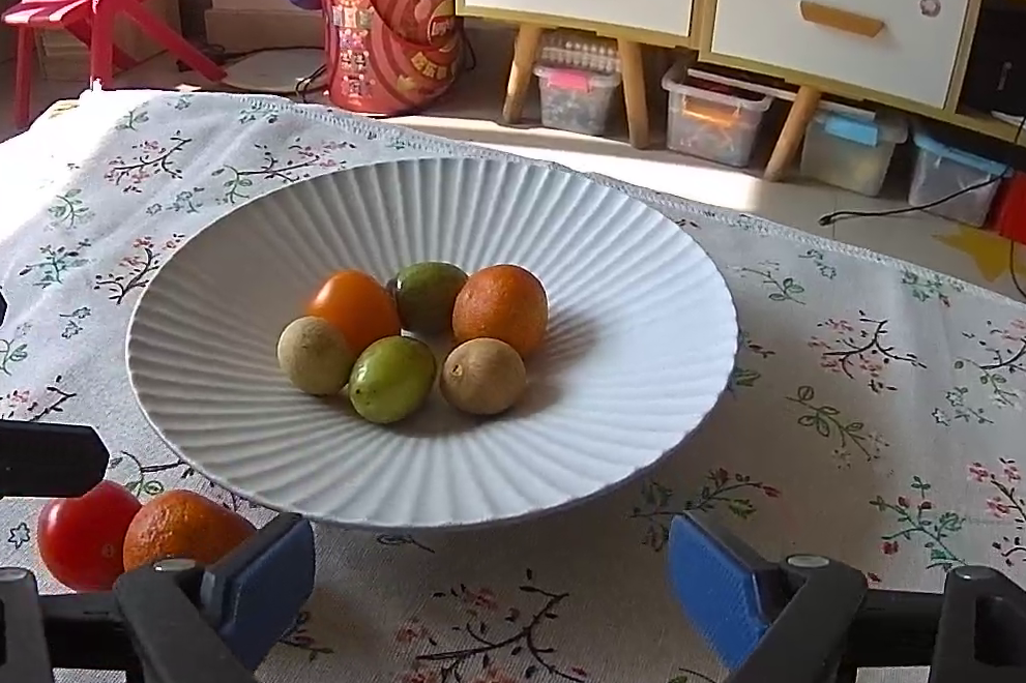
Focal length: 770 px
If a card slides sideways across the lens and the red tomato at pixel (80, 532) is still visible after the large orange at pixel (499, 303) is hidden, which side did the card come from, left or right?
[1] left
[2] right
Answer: [2]
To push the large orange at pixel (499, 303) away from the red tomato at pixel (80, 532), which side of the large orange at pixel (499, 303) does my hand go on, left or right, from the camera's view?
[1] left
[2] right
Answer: [1]
